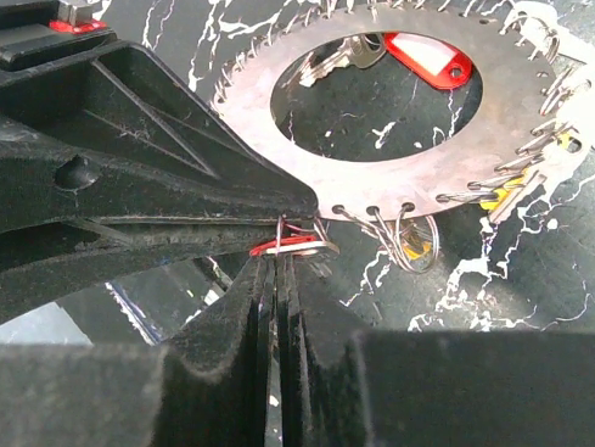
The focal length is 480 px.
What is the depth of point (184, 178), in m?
0.127
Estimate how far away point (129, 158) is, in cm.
12.6
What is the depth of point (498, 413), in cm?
3.1
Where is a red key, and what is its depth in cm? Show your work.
Pixel: (434, 60)
Opposite edges: (398, 33), (465, 83)
Size in pixels = sqrt((465 - 398)^2 + (83 - 33)^2) = 84 px
Real size: about 4.0 cm
Distance = focal length * real size / size in pixels = 480 * 4.0 / 84 = 22.9 cm
